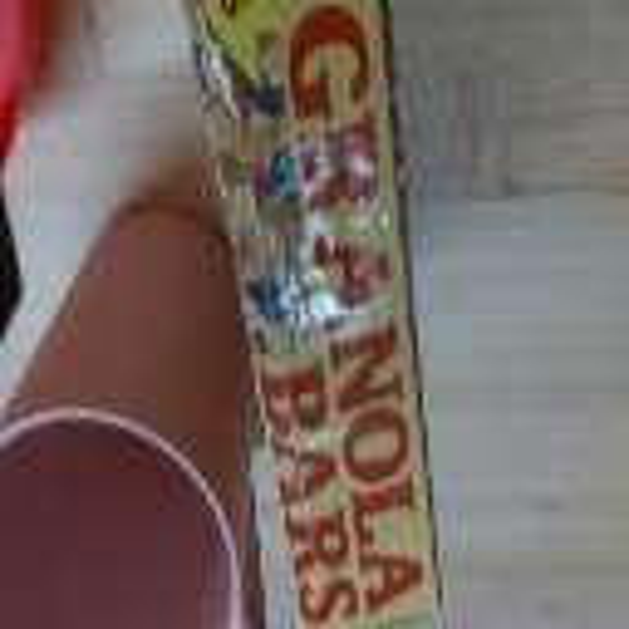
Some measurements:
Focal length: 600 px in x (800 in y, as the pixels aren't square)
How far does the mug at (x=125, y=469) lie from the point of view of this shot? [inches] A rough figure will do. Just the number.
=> 9
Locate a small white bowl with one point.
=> No small white bowl in view
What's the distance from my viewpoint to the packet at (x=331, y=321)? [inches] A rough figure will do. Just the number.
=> 5
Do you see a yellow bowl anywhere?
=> No
